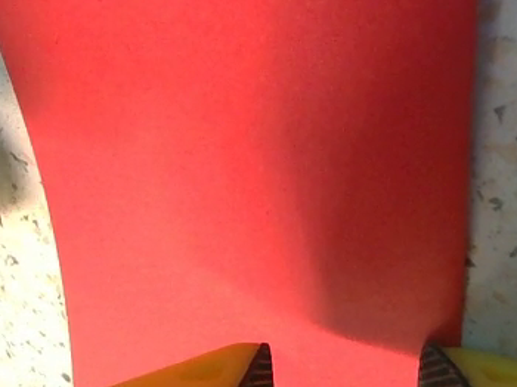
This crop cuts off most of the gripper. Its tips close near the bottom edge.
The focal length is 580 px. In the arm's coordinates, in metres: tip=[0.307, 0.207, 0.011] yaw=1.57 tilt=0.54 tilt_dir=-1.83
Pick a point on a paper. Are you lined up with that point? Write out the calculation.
Paper: at (240, 62)
Going straight down, the gripper lands at: (368, 354)
Offset right in the image: about -0.022 m
Offset up in the image: about 0.048 m
Image right, in the arm's axes = (cos(yaw), sin(yaw)) = (cos(1.57), sin(1.57)) = (0.001, 1.000)
Image up, in the arm's axes = (-sin(yaw), cos(yaw)) = (-1.000, 0.001)
Move = offset right * image right + offset up * image up = -0.022 * (0.001, 1.000) + 0.048 * (-1.000, 0.001) = (-0.048, -0.022) m
Goal = tip + move = (0.307, 0.207) + (-0.048, -0.022) = (0.259, 0.185) m
Distance to move = sqrt((-0.048)^2 + (-0.022)^2) = 0.053 m
Lined up (within 0.02 m)? 0.053 >= 0.02, so no
